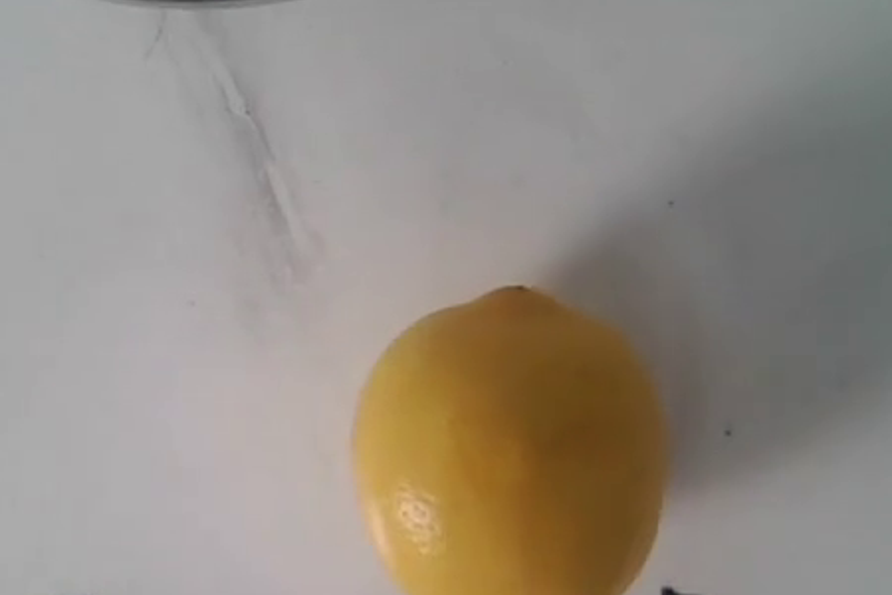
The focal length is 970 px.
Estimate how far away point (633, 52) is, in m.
0.195
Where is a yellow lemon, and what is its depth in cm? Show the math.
Pixel: (510, 467)
Edge pixels: (368, 524), (662, 411)
Size in pixels = sqrt((662 - 368)**2 + (524 - 411)**2) = 315 px
Actual size ~ 5.5 cm
Distance = focal length * actual size / size in pixels = 970 * 5.5 / 315 = 16.9 cm
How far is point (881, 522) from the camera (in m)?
0.196
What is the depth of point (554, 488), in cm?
15.5
